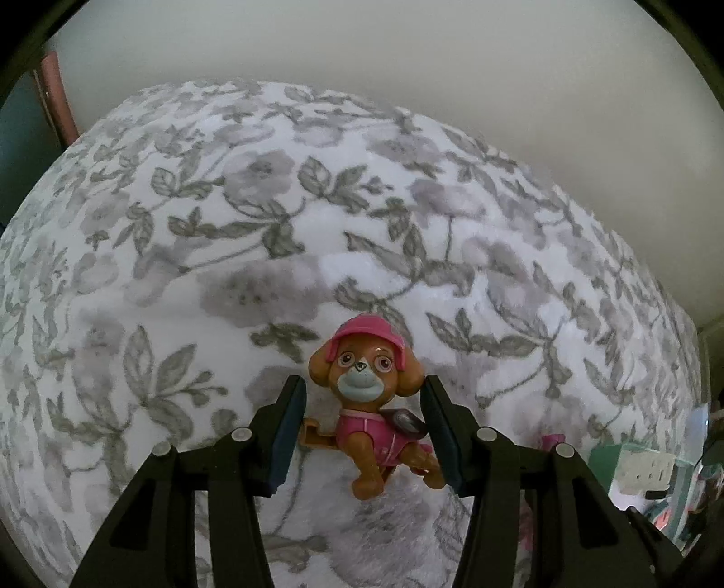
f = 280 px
Q: Please give distance of the floral blanket at <226, 226> from the point at <145, 428>.
A: roughly 0.144 metres
Q: How far from the camera would you say the toy dog at <362, 362> is?
A: roughly 0.104 metres
Q: Identify whichever of the point at <444, 236> and the point at <289, 351> lies farther from the camera.
A: the point at <444, 236>
